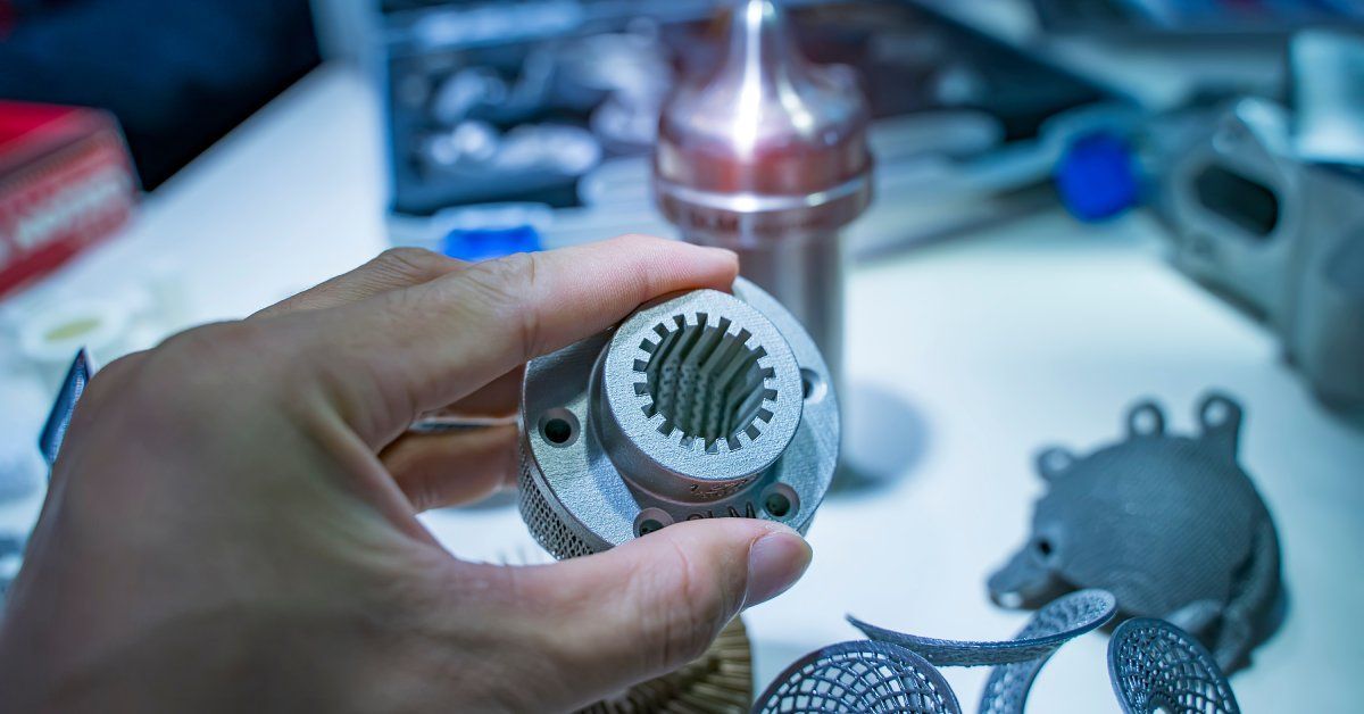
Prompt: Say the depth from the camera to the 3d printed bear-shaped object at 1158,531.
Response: Around 12.7in.

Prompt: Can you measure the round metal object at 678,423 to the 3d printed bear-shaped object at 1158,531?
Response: Around 5.2in.

